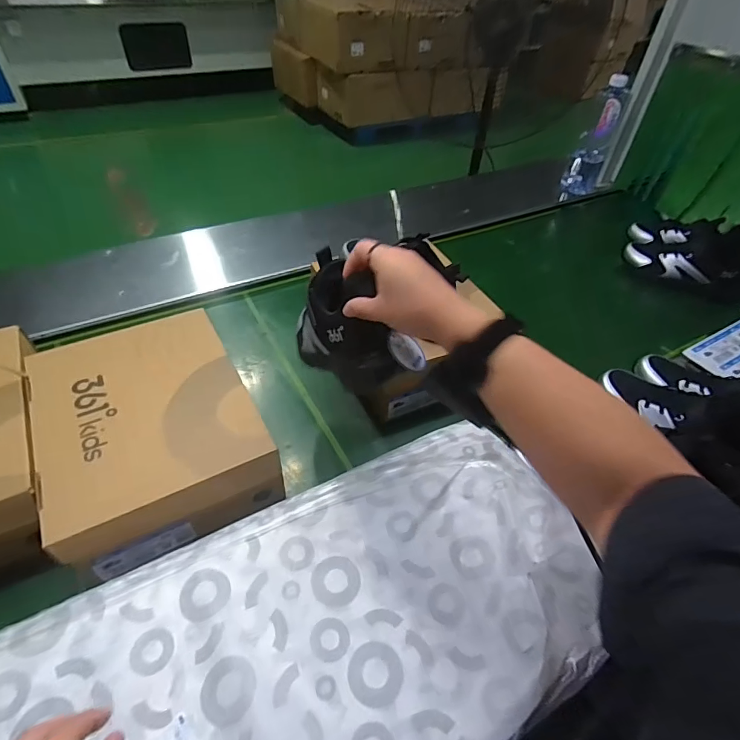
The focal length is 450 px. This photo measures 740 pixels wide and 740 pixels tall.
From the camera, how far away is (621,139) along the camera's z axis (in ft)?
3.567

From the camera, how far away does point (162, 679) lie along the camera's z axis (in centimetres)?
38.5

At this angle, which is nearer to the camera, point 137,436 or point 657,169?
point 137,436

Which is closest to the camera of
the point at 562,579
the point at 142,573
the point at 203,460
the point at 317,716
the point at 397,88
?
the point at 317,716

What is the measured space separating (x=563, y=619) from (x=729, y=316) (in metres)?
0.748

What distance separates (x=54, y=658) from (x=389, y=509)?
0.332 metres

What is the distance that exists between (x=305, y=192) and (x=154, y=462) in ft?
7.758

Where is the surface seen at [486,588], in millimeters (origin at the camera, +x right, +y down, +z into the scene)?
(117, 219, 451)

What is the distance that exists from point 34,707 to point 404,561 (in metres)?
0.333

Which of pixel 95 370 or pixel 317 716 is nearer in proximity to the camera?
pixel 317 716

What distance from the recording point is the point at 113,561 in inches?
19.25

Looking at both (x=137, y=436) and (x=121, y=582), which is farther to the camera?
(x=137, y=436)

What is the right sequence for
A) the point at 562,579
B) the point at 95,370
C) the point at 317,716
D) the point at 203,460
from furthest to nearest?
1. the point at 95,370
2. the point at 203,460
3. the point at 562,579
4. the point at 317,716

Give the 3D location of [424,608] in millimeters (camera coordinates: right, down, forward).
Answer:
(53, 231, 434)

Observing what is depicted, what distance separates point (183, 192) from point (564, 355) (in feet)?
6.607

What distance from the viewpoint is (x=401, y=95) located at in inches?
89.77

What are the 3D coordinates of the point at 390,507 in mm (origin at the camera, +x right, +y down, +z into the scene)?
(24, 155, 508)

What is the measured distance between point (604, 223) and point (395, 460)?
1016 millimetres

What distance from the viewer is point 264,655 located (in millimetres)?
397

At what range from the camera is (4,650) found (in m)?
0.395

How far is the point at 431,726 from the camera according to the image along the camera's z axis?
1.218 ft

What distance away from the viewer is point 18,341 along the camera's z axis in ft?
1.973

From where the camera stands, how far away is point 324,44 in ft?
7.048
